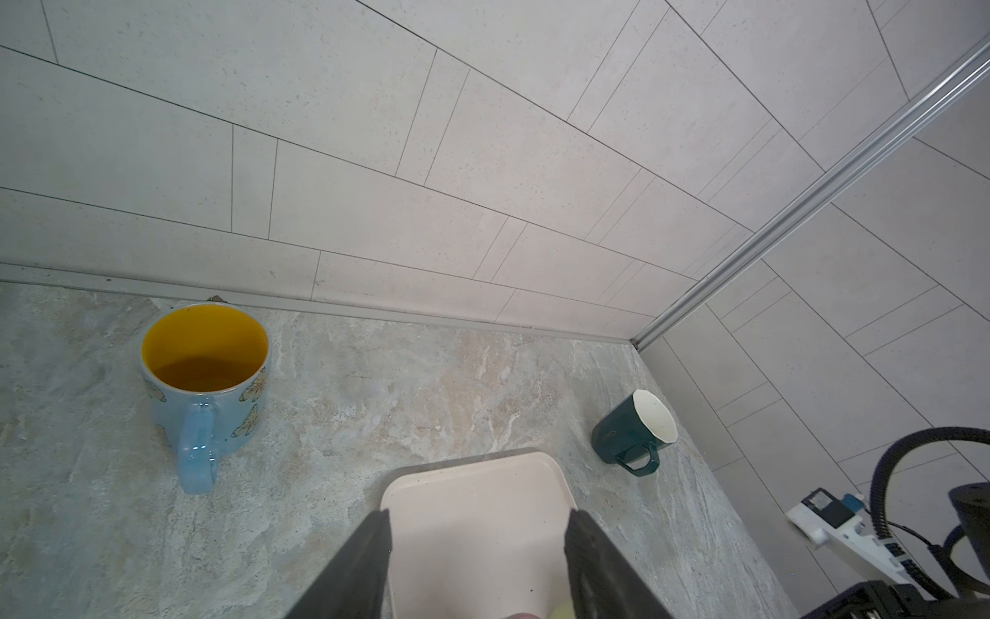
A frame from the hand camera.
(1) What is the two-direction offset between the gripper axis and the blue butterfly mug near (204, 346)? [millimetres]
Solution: left 246mm and down 66mm
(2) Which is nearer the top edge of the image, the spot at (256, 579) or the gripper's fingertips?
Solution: the gripper's fingertips
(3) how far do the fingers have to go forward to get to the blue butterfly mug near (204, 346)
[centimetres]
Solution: 21.6cm
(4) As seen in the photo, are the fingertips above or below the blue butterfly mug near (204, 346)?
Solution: below
